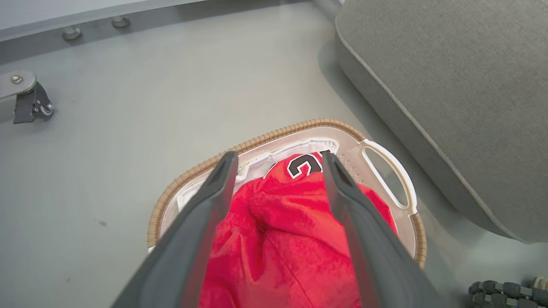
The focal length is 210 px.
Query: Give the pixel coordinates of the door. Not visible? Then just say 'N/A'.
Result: N/A
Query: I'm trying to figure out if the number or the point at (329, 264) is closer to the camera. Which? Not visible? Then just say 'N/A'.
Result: point at (329, 264)
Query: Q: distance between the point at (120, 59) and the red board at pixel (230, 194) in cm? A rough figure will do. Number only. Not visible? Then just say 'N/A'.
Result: N/A
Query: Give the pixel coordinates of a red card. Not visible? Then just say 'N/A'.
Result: N/A
